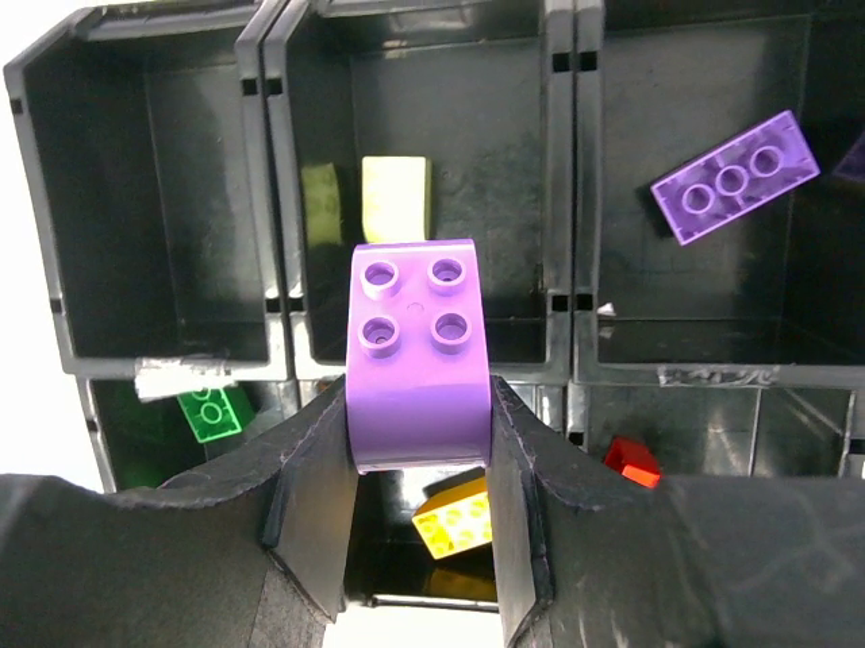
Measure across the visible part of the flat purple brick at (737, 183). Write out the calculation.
Physical size ≈ 3.2 cm
Opposite edges: (718, 147), (752, 210)
Size in the image = √((752 − 718)² + (210 − 147)²) = 72 px
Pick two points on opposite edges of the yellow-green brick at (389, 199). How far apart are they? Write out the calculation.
Physical size ≈ 3.5 cm
Opposite edges: (361, 199), (430, 199)
Size in the image = 430 − 361 = 69 px
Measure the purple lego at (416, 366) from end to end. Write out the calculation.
Physical size ≈ 5.9 cm
Opposite edges: (409, 242), (422, 465)
Size in the image = √((422 − 409)² + (465 − 242)²) = 223 px
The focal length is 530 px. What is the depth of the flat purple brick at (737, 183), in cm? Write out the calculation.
Depth = focal length × physical size / size in the image = 530 × 3.2 / 72 = 23.6 cm
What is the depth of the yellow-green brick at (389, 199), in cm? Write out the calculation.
Depth = focal length × physical size / size in the image = 530 × 3.5 / 69 = 26.9 cm
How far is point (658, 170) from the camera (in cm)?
26.3
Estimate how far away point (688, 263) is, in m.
0.271
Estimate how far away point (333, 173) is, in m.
0.253
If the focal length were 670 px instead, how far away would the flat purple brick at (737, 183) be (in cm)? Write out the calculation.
Depth = focal length × physical size / size in the image = 670 × 3.2 / 72 = 29.8 cm
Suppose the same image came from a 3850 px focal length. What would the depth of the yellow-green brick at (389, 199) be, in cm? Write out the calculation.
Depth = focal length × physical size / size in the image = 3850 × 3.5 / 69 = 195.3 cm
